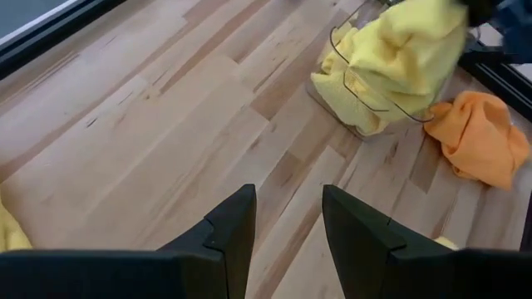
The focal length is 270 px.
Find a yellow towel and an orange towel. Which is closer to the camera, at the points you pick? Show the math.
Yellow towel: pixel (401, 52), depth ≈ 33.9 cm
Orange towel: pixel (485, 144), depth ≈ 44.8 cm
Comparison: 33.9 < 44.8
Answer: yellow towel
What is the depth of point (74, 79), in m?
0.337
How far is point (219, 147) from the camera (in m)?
0.360
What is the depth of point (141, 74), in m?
0.363
